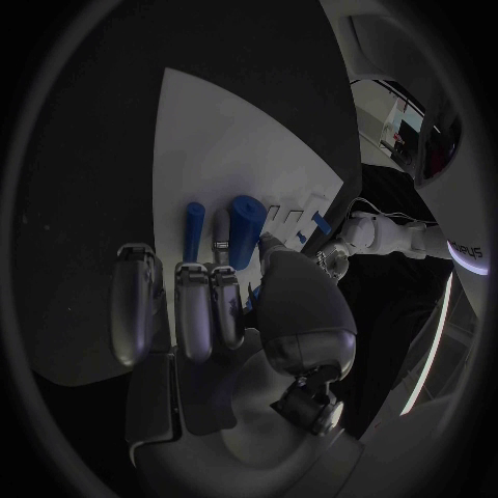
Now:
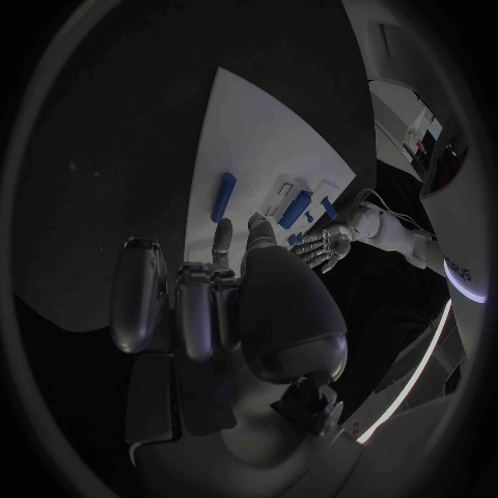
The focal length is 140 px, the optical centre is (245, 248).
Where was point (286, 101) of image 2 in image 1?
[258, 100]
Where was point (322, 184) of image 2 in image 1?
[311, 199]
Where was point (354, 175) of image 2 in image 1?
[342, 183]
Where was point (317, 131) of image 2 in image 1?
[300, 136]
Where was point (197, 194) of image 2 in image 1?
[161, 236]
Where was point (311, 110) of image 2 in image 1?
[290, 111]
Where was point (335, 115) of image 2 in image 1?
[317, 115]
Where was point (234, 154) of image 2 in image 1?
[200, 177]
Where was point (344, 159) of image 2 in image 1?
[331, 166]
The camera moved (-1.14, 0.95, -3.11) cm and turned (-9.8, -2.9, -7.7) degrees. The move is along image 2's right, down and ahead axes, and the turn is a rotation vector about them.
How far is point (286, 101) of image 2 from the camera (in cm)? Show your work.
Same point in image 1: (258, 100)
Lens distortion: too large to triangulate
Depth by eye ≈ 9.2 cm
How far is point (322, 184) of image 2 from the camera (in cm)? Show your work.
Same point in image 1: (311, 199)
Lens distortion: too large to triangulate
Depth by eye ≈ 22.1 cm
